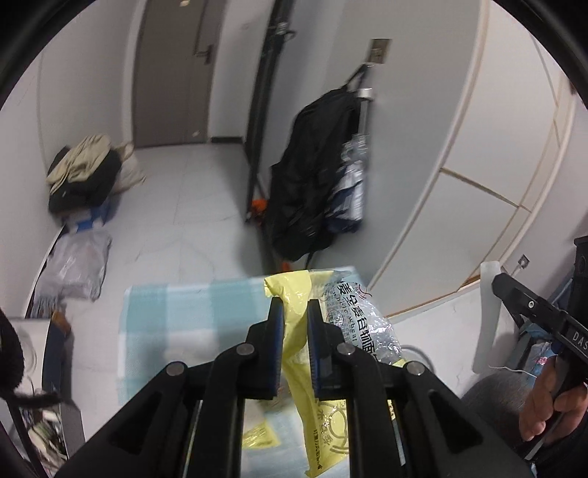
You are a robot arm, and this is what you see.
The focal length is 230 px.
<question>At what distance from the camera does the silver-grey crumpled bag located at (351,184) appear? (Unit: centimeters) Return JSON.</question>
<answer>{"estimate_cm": 44.9}</answer>
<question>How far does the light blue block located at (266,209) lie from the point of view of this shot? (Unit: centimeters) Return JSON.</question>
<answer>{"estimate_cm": null}</answer>
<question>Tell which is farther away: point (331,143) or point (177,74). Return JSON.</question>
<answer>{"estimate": "point (177,74)"}</answer>
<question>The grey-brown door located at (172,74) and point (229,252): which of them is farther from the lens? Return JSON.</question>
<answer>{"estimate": "grey-brown door located at (172,74)"}</answer>
